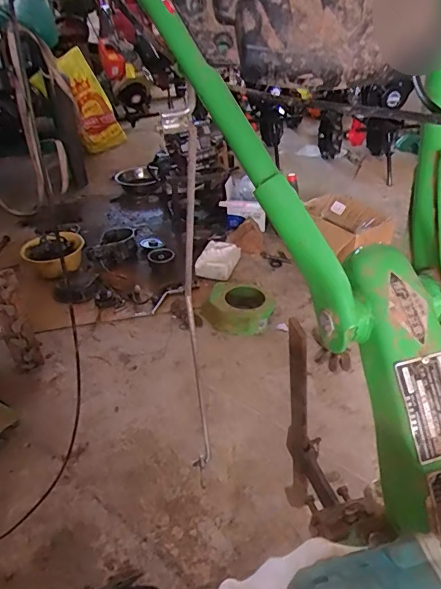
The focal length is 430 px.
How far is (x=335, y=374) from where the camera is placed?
123.9cm

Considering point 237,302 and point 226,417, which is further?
point 237,302

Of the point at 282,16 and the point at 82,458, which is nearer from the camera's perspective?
the point at 282,16

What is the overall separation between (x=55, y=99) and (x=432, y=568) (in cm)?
165.7

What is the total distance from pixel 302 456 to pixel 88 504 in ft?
1.823

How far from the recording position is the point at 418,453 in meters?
0.353

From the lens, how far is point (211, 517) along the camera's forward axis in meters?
0.936

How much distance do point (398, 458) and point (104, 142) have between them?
2.007m

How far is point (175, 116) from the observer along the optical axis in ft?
1.692

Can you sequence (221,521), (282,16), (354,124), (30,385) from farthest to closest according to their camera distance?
(354,124) > (30,385) > (221,521) > (282,16)

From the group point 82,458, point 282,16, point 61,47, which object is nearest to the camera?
point 282,16

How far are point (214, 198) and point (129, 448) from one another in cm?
106.2

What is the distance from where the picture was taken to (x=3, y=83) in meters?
1.370

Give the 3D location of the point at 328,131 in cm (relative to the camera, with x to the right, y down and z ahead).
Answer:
(56.8, -85.3, 228.3)

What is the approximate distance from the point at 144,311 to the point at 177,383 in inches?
11.71

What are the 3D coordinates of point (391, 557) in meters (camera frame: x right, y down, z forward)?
(0.097, 0.149, 0.247)

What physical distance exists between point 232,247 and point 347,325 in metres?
1.227

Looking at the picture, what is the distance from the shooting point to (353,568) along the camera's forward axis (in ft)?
0.801

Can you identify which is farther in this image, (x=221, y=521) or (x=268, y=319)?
(x=268, y=319)

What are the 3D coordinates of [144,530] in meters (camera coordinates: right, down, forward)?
(-0.160, 0.498, 0.917)

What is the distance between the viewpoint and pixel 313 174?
216.3 cm

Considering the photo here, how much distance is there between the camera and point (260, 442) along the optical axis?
106.3 centimetres

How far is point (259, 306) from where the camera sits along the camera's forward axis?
1354 millimetres
